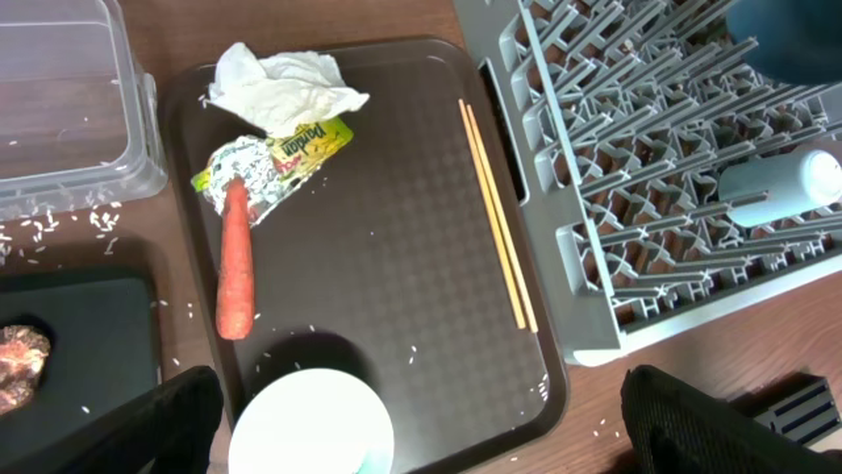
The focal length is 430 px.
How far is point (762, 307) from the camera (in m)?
0.511
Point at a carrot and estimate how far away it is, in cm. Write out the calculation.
Pixel: (234, 291)
Endpoints: (235, 179), (235, 339)
Span in pixels = 339 − 179 = 160 px
Physical span ≈ 13.1 cm
Distance from the camera = focal length × physical span ÷ span in pixels = 430 × 13.1 ÷ 160 = 35.2 cm
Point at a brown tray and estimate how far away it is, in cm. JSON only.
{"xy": [378, 265], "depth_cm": 39.5}
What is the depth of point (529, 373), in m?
0.419
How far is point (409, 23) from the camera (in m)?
0.444
